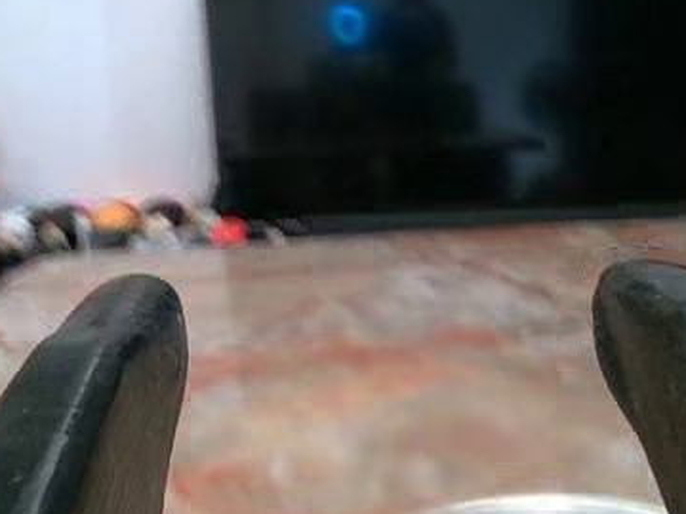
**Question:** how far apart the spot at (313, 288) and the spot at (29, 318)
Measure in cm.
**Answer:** ~26.1 centimetres.

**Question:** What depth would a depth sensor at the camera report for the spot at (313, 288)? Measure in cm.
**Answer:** ~73.4 centimetres.

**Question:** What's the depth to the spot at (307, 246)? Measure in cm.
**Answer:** ~89.8 centimetres.

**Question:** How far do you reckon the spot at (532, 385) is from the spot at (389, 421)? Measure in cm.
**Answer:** ~9.9 centimetres.

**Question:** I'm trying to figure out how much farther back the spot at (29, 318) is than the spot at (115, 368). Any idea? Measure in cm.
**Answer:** ~62.3 centimetres.

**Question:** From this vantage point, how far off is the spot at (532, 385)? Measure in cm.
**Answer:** ~48.9 centimetres.

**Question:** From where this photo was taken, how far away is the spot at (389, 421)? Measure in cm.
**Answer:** ~45.3 centimetres.

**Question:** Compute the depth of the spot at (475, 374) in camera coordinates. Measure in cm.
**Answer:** ~51.0 centimetres.

